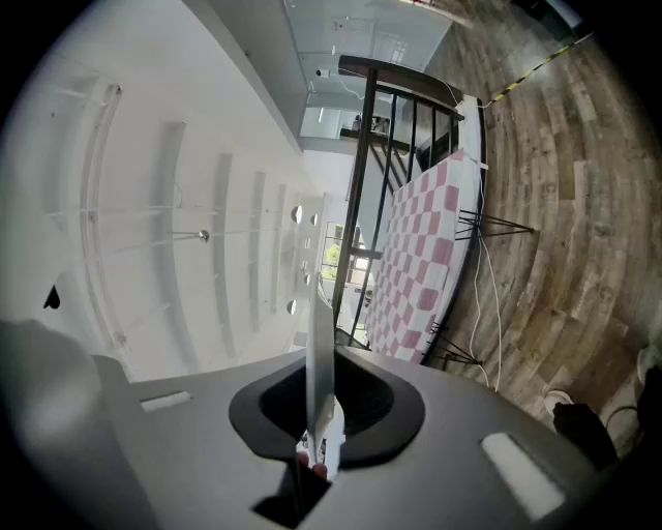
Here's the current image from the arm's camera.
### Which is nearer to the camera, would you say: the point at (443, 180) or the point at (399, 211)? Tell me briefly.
The point at (443, 180), by the look of it.

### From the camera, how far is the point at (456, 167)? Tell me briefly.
Around 37.5 centimetres.

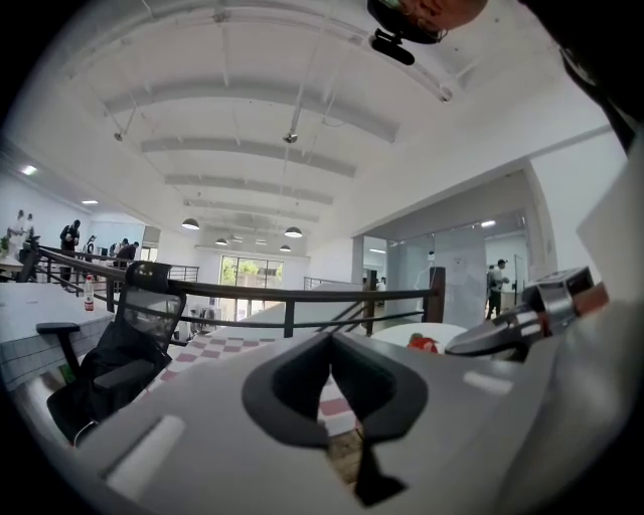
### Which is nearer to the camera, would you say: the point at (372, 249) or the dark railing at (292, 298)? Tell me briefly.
The dark railing at (292, 298), by the look of it.

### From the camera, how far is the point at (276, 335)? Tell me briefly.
Around 189.2 centimetres.

